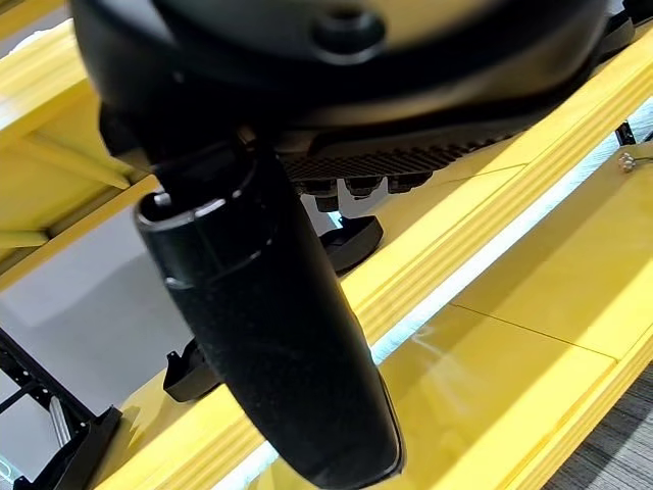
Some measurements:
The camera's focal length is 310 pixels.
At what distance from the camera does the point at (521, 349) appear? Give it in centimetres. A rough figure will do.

61 cm

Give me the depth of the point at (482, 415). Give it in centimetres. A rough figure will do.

55 cm

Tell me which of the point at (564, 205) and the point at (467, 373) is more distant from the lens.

the point at (564, 205)

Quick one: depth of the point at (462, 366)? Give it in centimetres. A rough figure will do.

66 cm

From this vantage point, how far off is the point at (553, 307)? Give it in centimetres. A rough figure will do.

65 cm

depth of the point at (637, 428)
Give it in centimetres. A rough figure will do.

54 cm

